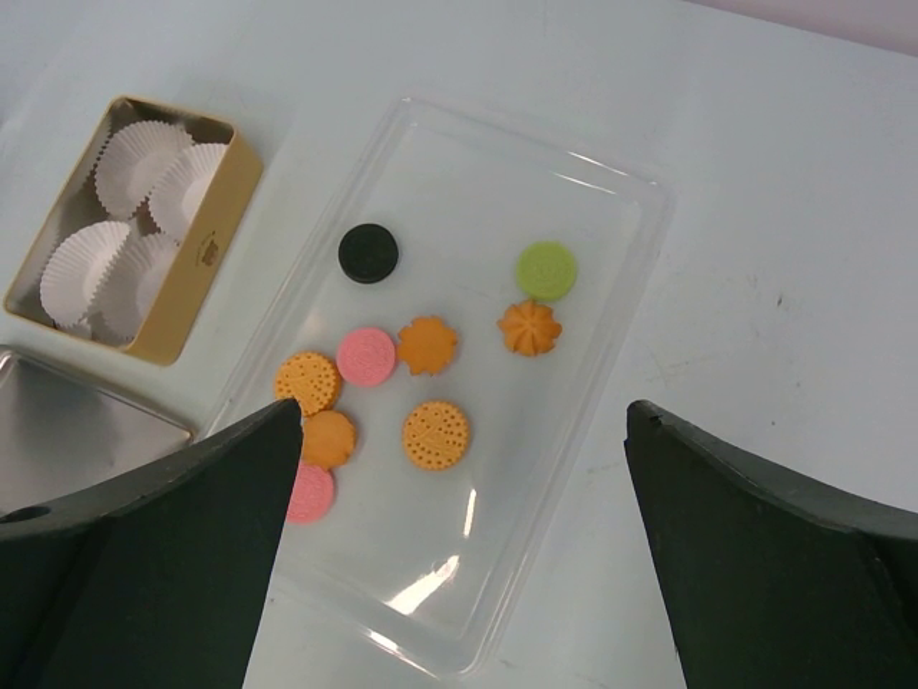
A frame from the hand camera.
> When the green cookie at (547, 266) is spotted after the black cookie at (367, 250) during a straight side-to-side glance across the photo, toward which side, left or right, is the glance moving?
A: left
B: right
B
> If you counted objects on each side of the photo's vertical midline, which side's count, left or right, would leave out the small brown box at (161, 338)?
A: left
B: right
B
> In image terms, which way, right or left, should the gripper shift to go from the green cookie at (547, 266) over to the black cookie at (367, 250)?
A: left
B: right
A
